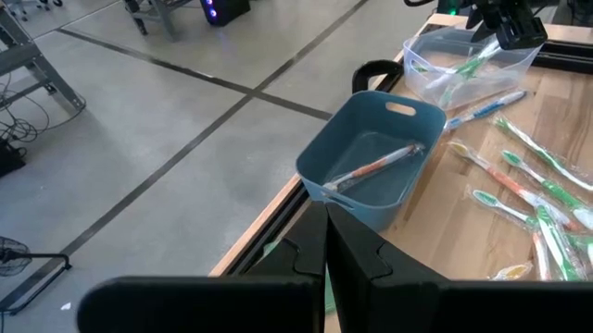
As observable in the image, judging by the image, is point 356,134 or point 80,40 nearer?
point 356,134

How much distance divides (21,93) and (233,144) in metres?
1.785

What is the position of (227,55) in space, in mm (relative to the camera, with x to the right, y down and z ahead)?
(-632, -1012, 2672)

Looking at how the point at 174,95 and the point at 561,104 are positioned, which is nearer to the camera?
the point at 561,104

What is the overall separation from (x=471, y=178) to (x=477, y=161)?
0.034m

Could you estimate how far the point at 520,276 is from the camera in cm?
31.9

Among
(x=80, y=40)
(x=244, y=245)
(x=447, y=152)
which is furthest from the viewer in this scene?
(x=80, y=40)

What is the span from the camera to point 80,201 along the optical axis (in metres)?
1.717

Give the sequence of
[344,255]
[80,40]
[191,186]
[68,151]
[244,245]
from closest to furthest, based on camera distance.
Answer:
[344,255], [244,245], [191,186], [68,151], [80,40]

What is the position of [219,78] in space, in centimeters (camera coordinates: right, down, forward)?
(-64.1, -73.8, 242.7)

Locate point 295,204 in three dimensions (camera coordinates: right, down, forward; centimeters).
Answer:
(-0.4, 5.1, 42.7)

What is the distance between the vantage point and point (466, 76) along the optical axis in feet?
1.738

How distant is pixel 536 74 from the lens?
558 millimetres

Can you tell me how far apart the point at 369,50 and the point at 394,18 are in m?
0.604

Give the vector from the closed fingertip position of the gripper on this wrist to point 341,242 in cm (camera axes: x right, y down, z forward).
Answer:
(0.1, 0.0, -3.2)

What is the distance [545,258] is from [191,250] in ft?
4.426

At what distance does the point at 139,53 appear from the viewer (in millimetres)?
3001

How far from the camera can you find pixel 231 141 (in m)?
1.874

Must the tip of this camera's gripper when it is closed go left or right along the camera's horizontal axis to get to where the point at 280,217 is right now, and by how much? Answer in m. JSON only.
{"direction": "left", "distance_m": 0.035}

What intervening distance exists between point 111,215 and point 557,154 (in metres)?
1.833

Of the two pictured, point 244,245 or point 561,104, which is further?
point 561,104

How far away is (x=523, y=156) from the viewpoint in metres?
0.436

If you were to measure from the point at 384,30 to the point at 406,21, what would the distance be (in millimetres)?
223

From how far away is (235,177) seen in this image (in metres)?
1.663

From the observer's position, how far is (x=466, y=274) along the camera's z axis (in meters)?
0.340

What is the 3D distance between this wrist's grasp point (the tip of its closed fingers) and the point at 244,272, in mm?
295

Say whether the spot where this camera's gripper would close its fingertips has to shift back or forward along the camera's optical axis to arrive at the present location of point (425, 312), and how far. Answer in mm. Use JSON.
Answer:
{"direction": "back", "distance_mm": 71}
